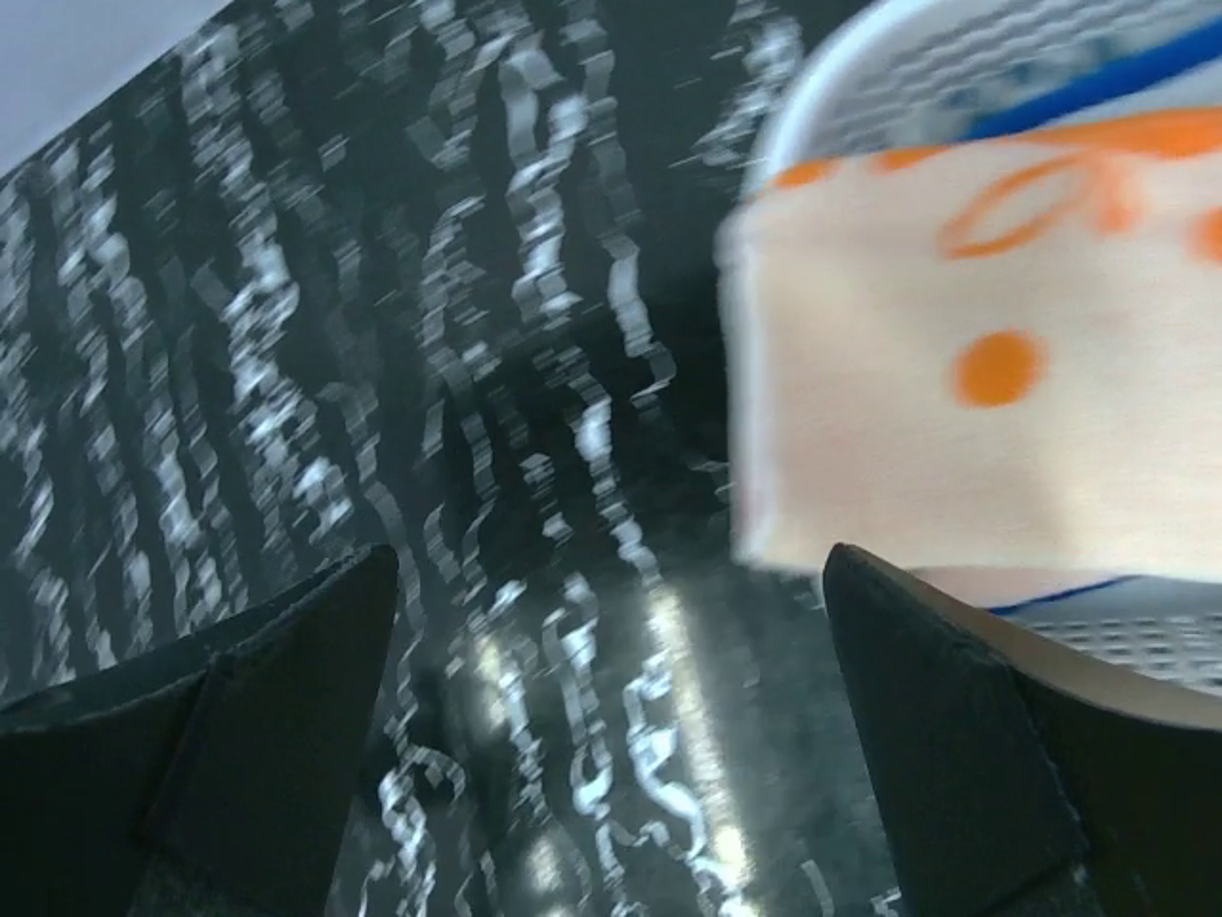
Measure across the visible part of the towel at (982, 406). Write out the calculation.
Real size ≈ 14.9 cm
Endpoints: (967, 143), (994, 603)
Apparent size = sqrt((994 - 967)^2 + (603 - 143)^2) = 461 px
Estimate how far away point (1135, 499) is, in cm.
22.0
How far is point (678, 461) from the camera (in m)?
0.360
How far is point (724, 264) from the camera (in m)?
0.349
